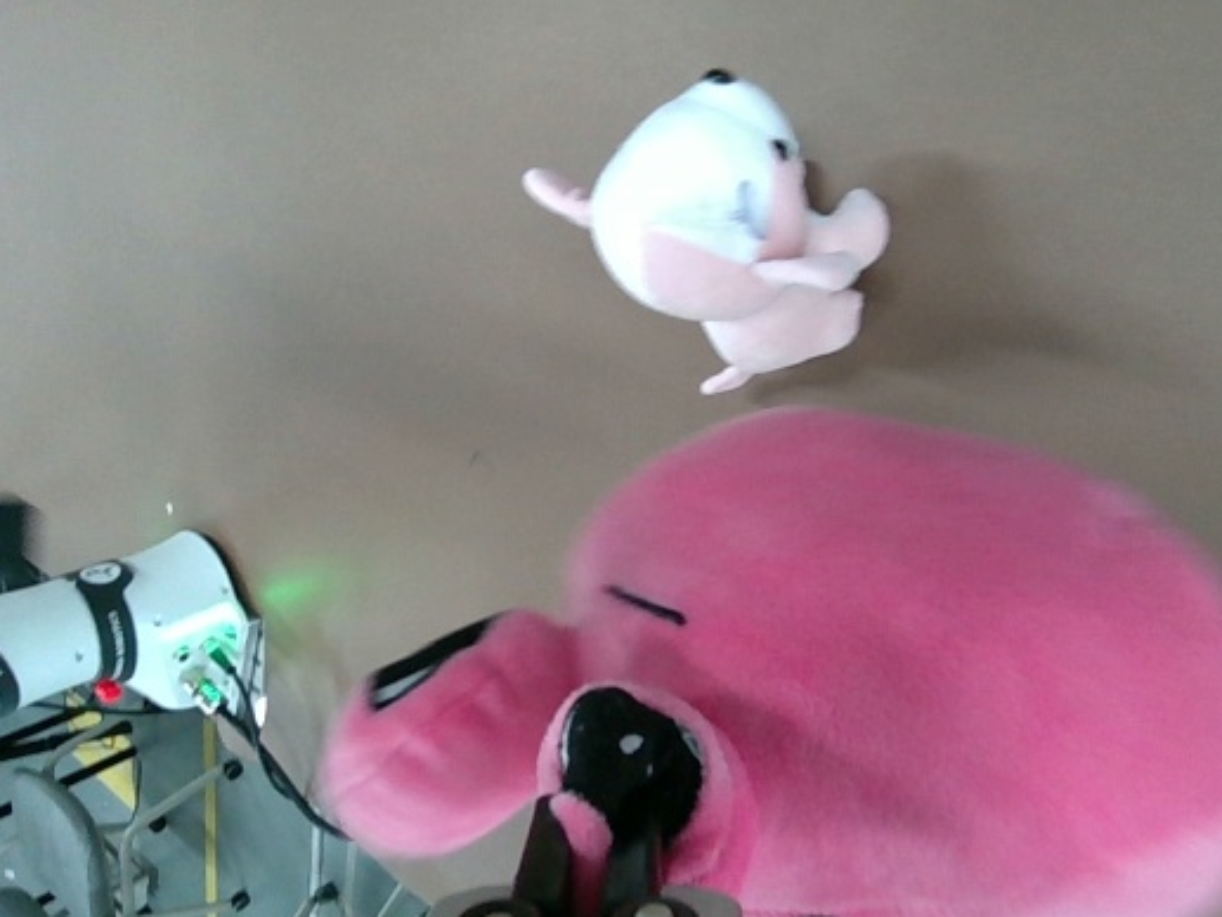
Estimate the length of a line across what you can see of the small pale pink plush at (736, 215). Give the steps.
Physical span ~ 10.0 cm
Opposite edges: (639, 301), (801, 159)
Span in the image = sqrt((801 - 639)**2 + (301 - 159)**2) = 215 px
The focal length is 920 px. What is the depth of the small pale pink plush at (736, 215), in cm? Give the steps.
Distance from the camera = focal length * physical span / span in the image = 920 * 10.0 / 215 = 42.8 cm
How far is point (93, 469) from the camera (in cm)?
118.5
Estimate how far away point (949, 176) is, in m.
0.497
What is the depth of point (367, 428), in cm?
83.4
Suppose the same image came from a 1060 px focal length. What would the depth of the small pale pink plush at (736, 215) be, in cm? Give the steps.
Distance from the camera = focal length * physical span / span in the image = 1060 * 10.0 / 215 = 49.3 cm
